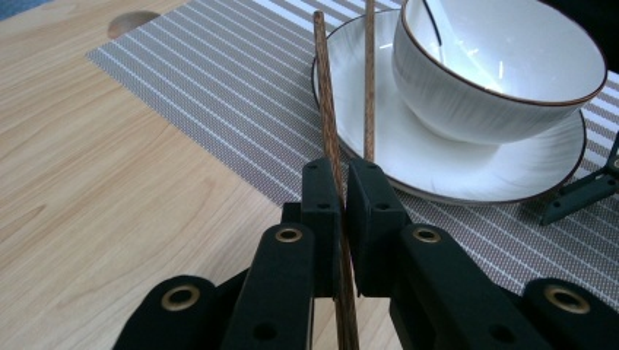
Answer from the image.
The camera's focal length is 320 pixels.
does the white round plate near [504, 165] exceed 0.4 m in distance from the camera No
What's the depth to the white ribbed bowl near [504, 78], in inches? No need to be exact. ~8 in
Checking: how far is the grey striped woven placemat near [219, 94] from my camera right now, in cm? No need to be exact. ~24 cm
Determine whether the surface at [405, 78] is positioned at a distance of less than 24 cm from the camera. Yes
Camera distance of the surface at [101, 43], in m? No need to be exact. ~0.26 m
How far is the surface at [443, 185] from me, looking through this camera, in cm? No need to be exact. ~20 cm
